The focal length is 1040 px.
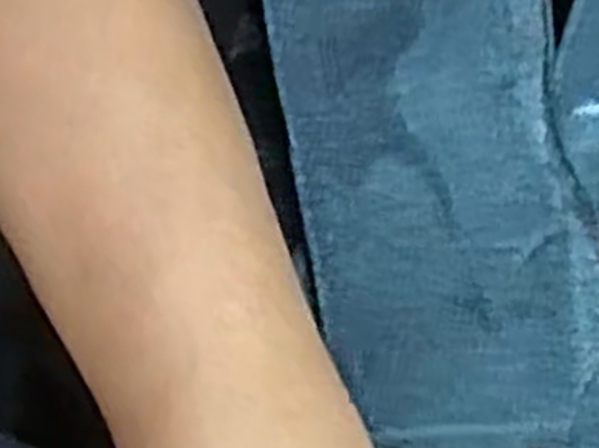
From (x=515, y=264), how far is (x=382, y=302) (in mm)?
43

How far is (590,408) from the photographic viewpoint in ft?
0.999

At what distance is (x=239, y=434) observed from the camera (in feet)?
0.734

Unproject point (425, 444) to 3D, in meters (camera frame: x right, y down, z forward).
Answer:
(0.037, 0.064, 0.306)

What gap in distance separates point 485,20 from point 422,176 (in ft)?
0.181

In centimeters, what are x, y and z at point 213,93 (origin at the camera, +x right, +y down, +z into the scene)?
(-2.1, -3.2, 25.3)

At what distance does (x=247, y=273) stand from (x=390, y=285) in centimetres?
10.0

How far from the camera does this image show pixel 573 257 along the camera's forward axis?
324mm

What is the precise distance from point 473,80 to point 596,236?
63mm

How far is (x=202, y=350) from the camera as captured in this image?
0.750ft

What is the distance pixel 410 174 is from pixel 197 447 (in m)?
0.145

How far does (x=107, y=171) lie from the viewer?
236 mm

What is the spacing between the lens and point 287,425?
0.228 meters

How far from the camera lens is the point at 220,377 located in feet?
0.746

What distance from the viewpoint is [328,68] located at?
0.342 meters

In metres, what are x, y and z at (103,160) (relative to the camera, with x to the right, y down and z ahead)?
(-0.045, -0.014, 0.237)

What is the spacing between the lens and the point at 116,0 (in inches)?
9.54

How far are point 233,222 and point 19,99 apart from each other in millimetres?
57
